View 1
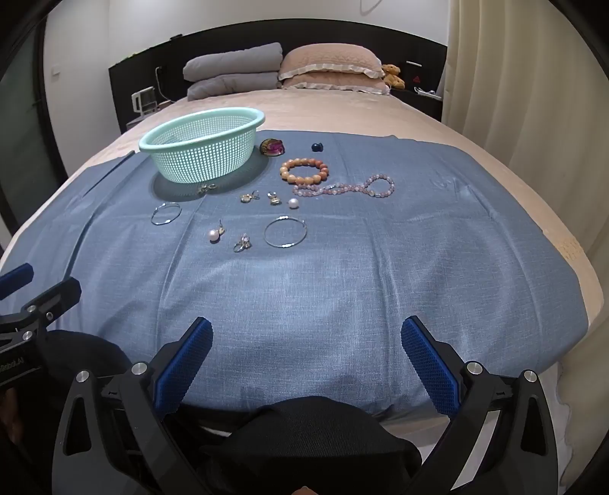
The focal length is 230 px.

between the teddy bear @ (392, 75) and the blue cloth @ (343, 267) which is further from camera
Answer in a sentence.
The teddy bear is more distant.
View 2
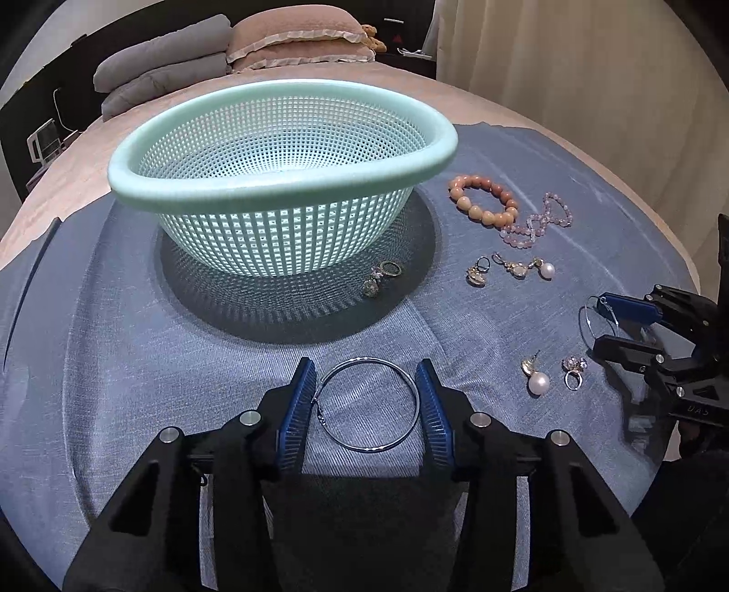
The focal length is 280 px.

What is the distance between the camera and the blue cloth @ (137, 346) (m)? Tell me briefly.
0.113 metres from the camera.
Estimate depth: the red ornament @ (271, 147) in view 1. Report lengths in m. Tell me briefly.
Close to 0.377 metres.
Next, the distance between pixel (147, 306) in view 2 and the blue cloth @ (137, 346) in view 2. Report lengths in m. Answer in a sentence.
It's about 0.027 metres.
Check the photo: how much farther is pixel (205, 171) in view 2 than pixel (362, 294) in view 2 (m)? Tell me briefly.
Around 0.030 metres, I think.
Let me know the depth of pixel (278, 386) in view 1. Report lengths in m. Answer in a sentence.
I'd estimate 0.148 metres.
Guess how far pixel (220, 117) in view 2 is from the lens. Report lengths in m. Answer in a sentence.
I'd estimate 0.177 metres.
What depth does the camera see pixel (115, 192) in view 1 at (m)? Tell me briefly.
Estimated at 0.296 metres.
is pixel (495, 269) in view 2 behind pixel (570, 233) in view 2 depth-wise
no
